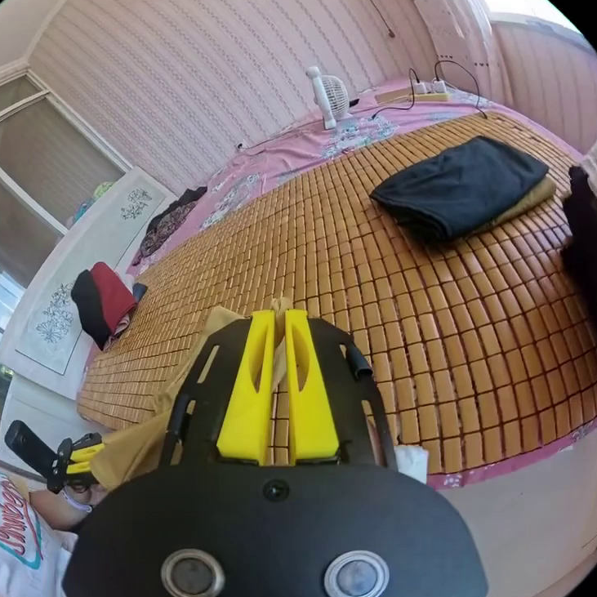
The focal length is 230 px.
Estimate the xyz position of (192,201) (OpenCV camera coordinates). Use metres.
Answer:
(-0.703, -0.666, 1.360)

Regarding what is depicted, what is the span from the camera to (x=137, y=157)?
149.4cm

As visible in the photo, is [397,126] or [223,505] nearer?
[223,505]

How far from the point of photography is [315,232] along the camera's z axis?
49.7 cm

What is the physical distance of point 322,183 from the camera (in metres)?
0.614

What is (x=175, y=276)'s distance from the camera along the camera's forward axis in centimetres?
76.8

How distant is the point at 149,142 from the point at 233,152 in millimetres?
757

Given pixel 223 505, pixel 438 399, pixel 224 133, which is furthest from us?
pixel 224 133

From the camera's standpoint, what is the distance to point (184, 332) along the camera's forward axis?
20.67 inches

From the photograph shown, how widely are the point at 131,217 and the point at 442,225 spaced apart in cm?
194.3

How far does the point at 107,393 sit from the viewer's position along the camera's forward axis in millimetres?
591

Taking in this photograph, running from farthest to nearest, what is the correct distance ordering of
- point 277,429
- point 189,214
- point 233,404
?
1. point 189,214
2. point 277,429
3. point 233,404

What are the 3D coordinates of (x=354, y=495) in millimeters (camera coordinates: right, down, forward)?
(14, 45, 40)

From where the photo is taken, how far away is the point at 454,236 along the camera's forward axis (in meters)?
0.271

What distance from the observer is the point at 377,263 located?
36.0cm

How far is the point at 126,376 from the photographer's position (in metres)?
0.572

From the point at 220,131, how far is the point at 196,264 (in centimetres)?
142.2

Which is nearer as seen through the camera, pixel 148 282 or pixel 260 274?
pixel 260 274

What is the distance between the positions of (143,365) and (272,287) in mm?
460

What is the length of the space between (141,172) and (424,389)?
94.19 inches

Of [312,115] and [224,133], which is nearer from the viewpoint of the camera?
[312,115]

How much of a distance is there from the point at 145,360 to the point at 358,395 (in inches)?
27.04

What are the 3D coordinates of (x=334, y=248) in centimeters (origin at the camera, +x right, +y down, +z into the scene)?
(7.0, -9.6, 43.6)
